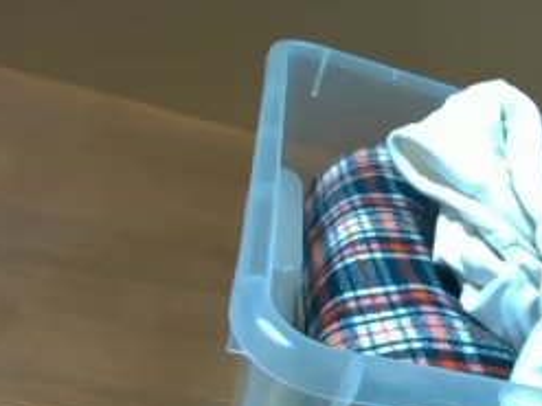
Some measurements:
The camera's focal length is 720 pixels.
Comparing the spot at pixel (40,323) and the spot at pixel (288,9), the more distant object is the spot at pixel (288,9).
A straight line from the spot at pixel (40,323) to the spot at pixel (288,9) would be 32 centimeters long.
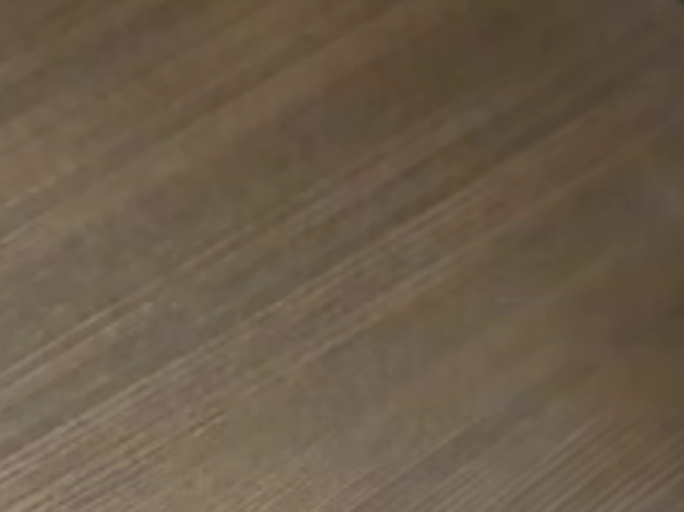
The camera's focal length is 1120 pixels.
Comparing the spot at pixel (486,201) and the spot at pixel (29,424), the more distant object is the spot at pixel (486,201).
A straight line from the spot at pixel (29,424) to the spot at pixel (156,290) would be 7 centimeters long.
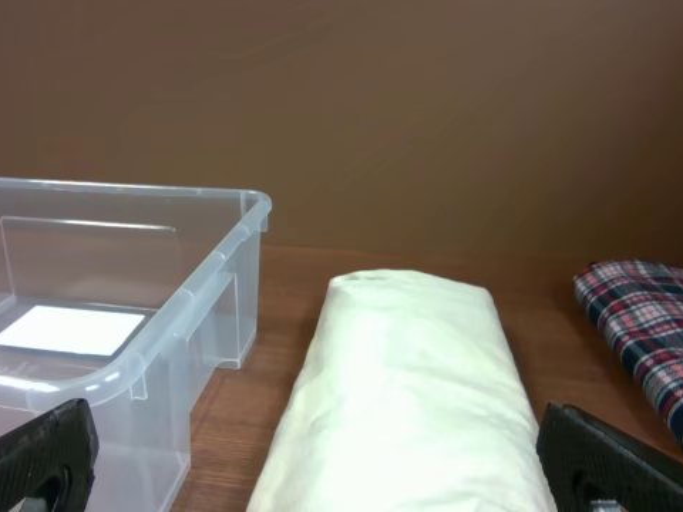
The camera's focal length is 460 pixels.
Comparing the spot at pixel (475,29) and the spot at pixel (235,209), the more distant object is the spot at pixel (475,29).
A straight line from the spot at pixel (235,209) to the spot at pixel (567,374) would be 33 centimeters long.
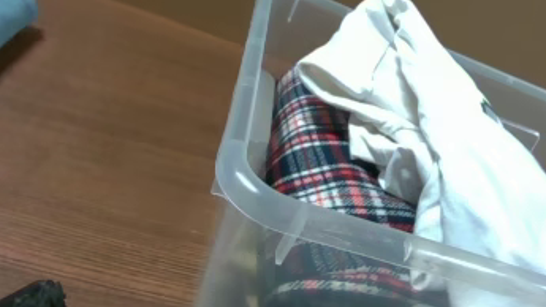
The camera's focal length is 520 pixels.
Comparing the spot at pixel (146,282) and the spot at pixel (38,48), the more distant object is the spot at pixel (38,48).
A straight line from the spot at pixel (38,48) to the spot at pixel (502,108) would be 41 centimeters long.
